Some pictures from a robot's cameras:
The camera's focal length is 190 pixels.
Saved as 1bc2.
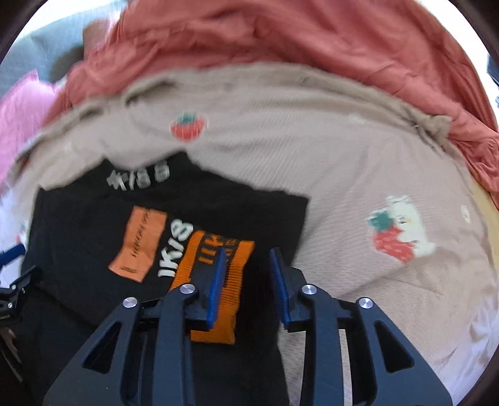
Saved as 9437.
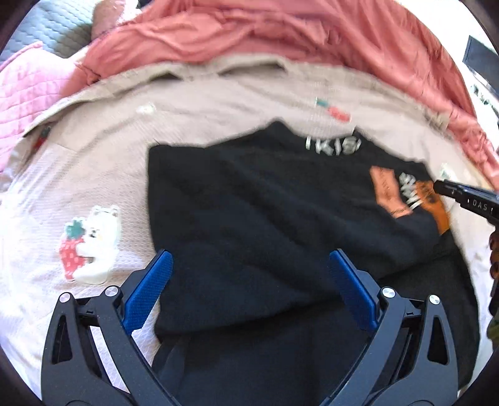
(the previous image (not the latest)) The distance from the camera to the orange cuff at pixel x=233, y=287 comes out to 5 inches.
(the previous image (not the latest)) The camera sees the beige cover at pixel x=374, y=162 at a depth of 8 inches.
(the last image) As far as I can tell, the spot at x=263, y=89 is 12 inches from the camera.
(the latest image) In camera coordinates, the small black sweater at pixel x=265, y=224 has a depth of 5 inches.
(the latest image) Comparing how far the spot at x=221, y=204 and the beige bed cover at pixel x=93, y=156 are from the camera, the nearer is the spot at x=221, y=204.
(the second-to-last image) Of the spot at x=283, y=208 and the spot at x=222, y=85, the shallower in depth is the spot at x=283, y=208.
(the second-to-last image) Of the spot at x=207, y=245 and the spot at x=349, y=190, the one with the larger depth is the spot at x=349, y=190.
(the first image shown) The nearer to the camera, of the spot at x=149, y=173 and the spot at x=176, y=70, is the spot at x=149, y=173.
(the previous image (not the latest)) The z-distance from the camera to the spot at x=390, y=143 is 9 inches.
